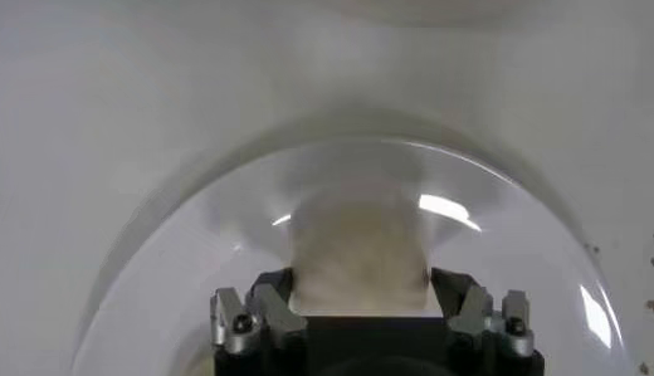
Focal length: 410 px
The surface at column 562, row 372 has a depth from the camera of 25.0 cm.
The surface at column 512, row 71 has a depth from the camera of 26.4 cm.
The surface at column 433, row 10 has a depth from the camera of 26.2 cm.
